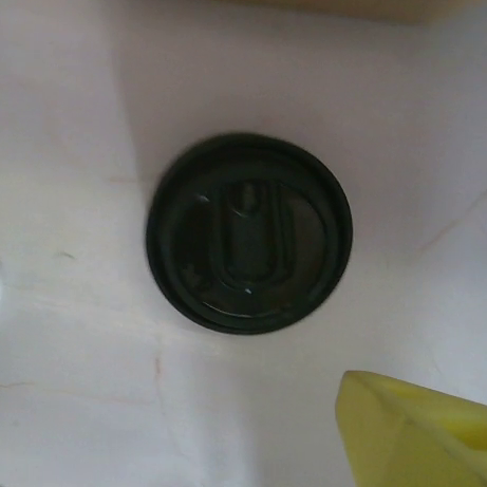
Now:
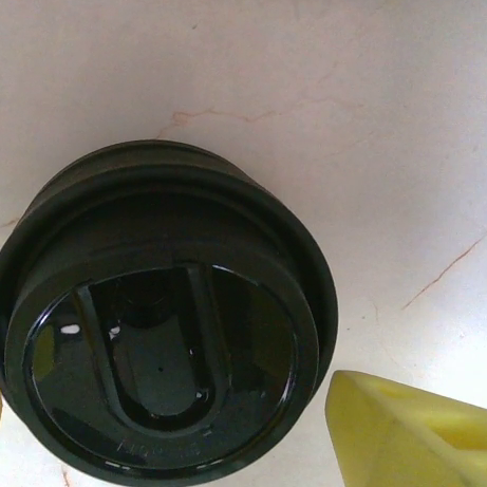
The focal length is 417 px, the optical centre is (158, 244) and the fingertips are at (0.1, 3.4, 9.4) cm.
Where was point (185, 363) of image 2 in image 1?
[264, 247]
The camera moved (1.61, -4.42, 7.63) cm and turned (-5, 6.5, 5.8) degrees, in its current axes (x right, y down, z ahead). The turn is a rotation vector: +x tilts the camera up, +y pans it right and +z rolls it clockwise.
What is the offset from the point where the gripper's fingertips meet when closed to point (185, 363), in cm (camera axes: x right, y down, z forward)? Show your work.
In image 1: (264, 247)
Lens distortion: small
Corrected for the turn = (264, 247) rotated by (5, -6.5, -5.8) degrees = (213, 203)
Shift in y = 203 - 363 = -160 px
Pixels from centre = 203 - 244 = -41 px
Depth = (focal length * move down - pixels from centre * move ahead) / shift = (417 * (-4.42) - (-41) * 7.63) / (-160) = (-1843.14 - (-312.83)) / (-160) = -1530.31 / (-160) = 9.6 cm
Right of the camera = (x - centre x) * depth / focal length = (185 - 158) * 9.6 / 417 = 0.6 cm
Down from the camera = (y - centre y) * depth / focal length = (363 - 244) * 9.6 / 417 = 2.7 cm
Offset = (right, down, depth) - fingertips = (0.6, 2.7, 9.6) - (0.1, 3.4, 9.4) = (0.5, -0.7, 0.2) cm
Between the fingers? yes
